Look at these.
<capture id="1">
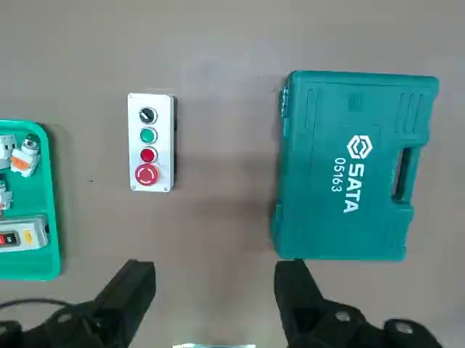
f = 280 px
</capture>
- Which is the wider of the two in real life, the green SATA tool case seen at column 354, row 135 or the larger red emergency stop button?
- The green SATA tool case.
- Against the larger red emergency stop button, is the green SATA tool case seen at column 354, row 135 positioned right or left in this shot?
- Right.
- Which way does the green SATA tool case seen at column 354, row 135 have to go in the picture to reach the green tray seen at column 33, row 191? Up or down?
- Down.
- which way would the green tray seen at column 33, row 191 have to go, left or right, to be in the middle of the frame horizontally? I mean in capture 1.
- Right.
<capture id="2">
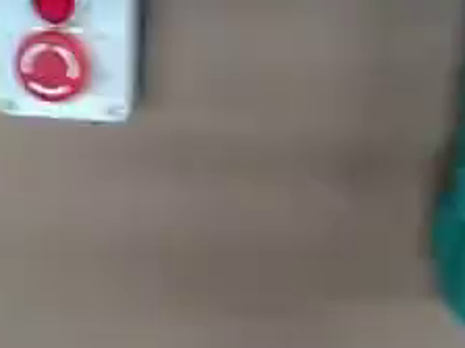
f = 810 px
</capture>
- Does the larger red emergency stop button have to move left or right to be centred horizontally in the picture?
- Right.
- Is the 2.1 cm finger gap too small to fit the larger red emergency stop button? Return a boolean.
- True
